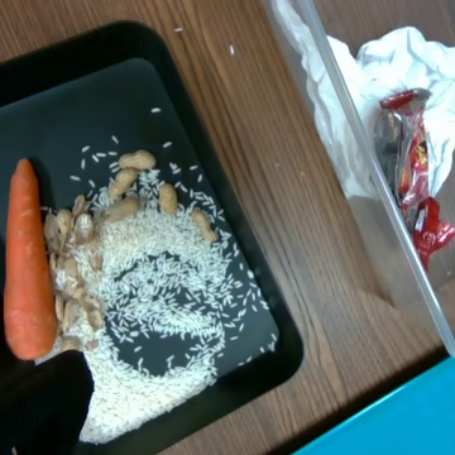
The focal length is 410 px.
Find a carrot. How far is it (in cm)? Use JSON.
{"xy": [30, 322], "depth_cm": 26.8}
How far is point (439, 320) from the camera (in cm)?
26.1
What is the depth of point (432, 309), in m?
0.261
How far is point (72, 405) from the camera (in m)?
0.088
